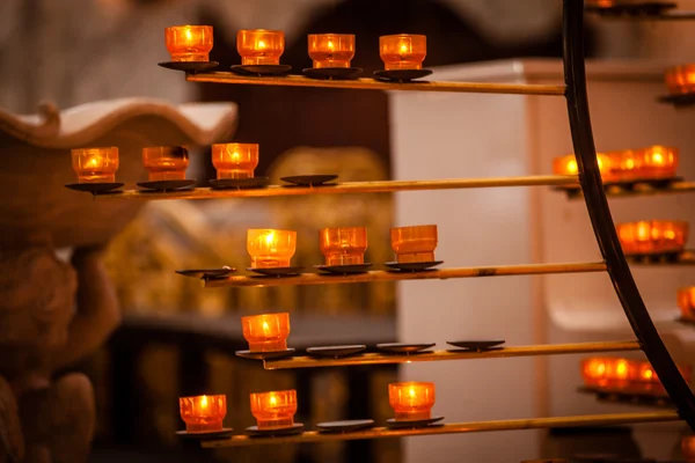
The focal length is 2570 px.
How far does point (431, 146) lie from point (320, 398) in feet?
6.89

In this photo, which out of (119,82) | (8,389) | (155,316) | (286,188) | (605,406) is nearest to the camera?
(286,188)

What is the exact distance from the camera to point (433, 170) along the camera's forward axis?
21.5 ft

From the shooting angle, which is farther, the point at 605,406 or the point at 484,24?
the point at 484,24

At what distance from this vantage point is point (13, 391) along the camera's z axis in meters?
5.63

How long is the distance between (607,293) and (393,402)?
2070 mm

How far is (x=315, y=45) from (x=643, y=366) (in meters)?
1.24

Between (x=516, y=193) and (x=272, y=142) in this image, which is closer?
(x=516, y=193)

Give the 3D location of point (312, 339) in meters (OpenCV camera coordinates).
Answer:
(-0.11, 0.35, 8.27)

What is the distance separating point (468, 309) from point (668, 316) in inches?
19.7

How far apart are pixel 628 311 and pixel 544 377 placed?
1.81 meters

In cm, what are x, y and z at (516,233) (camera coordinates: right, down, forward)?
(41, 0, 632)

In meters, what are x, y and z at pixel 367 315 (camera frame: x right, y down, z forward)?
(0.08, 0.33, 9.96)

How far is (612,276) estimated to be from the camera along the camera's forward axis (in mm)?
4457

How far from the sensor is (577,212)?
6.39 metres

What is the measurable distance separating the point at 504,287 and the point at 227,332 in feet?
9.29

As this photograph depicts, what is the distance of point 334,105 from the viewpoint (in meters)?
11.6

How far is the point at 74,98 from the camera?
13.3 metres

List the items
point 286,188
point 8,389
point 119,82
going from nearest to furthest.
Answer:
point 286,188, point 8,389, point 119,82

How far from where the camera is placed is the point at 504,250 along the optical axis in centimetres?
636

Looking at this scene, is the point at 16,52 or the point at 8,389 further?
the point at 16,52

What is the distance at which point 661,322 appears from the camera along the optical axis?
6309 millimetres

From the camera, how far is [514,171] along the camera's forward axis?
249 inches
